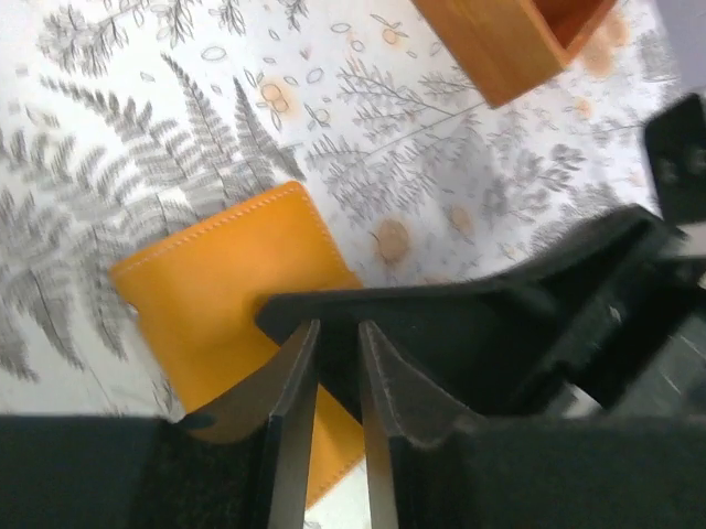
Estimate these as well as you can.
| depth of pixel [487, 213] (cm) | 25.5 |
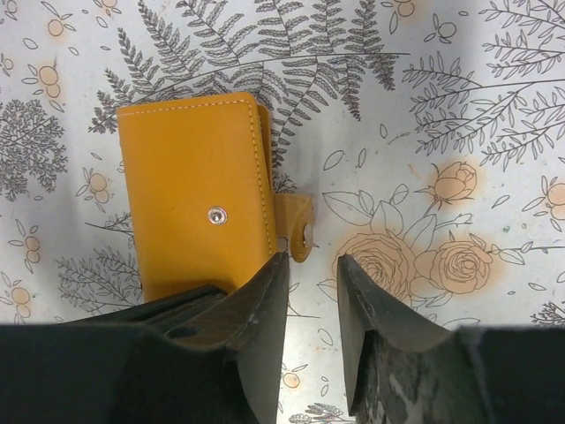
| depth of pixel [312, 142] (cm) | 17.9 |
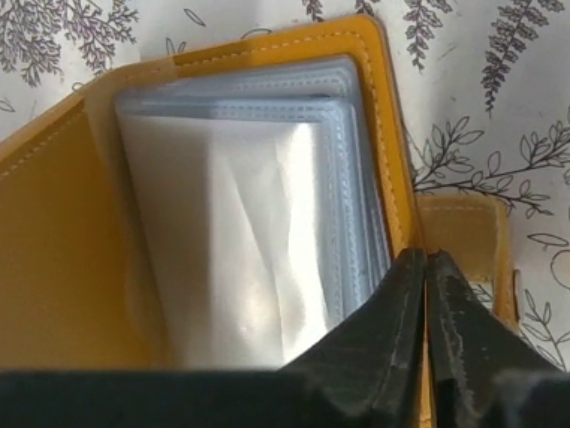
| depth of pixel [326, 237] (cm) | 15.8 |
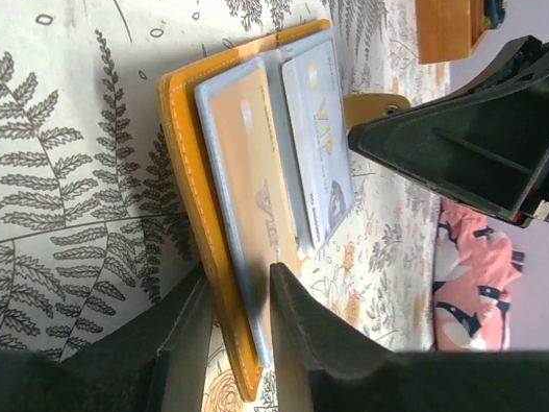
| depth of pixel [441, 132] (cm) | 22.8 |
